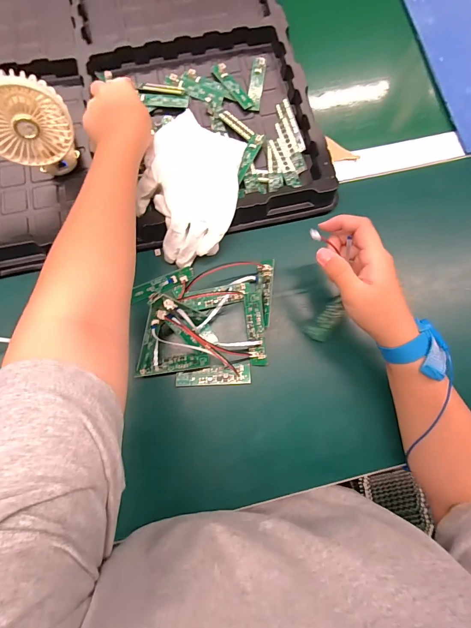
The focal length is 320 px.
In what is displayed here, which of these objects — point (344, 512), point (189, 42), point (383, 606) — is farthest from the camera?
point (189, 42)

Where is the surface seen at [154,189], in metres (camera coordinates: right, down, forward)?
(-0.094, -0.145, 0.375)

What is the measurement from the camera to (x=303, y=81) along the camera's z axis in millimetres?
416

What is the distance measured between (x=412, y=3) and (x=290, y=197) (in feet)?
1.320

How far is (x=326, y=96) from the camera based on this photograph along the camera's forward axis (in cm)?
120.0

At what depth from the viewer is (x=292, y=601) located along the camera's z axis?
22.0 cm

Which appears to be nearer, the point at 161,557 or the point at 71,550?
the point at 71,550

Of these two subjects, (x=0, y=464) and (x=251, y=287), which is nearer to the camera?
(x=0, y=464)

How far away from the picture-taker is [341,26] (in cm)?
106.1

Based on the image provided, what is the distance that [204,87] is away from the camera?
437mm

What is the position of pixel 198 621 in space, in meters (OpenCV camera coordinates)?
(-0.021, 0.174, 0.183)

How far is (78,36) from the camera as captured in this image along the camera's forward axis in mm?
434

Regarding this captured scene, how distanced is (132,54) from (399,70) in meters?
0.990

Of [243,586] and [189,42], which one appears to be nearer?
[243,586]

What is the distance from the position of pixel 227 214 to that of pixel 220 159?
7.8 centimetres

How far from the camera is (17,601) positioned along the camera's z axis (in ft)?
0.429

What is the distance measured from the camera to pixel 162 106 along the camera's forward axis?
17.06 inches

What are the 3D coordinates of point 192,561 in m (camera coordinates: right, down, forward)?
(-0.028, 0.162, 0.211)

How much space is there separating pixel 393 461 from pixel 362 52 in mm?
1288

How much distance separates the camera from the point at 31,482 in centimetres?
15.8

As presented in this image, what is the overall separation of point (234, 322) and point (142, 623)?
0.273 m

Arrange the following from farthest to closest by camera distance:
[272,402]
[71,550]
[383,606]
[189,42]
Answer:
[189,42] → [272,402] → [383,606] → [71,550]

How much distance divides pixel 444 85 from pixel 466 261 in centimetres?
26.4
